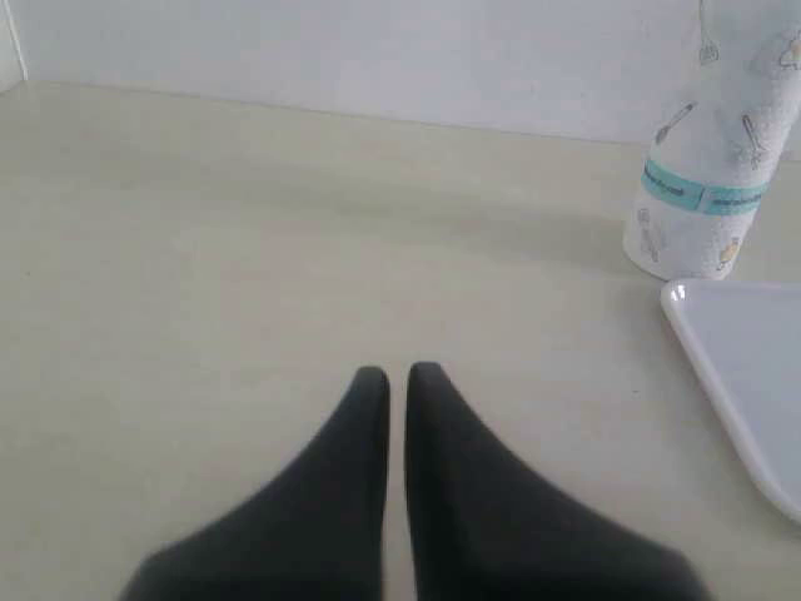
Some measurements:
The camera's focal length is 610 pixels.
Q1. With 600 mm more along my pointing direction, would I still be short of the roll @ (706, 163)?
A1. No.

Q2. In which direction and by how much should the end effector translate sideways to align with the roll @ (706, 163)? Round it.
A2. Right: 20 cm.

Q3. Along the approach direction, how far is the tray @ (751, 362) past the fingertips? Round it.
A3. 22 cm.

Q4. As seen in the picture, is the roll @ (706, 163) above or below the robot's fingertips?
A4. Above.

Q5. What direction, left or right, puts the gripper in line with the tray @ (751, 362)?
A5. Right.

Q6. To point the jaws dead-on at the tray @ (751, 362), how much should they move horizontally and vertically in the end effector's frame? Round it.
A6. Right: 21 cm, down: 11 cm.

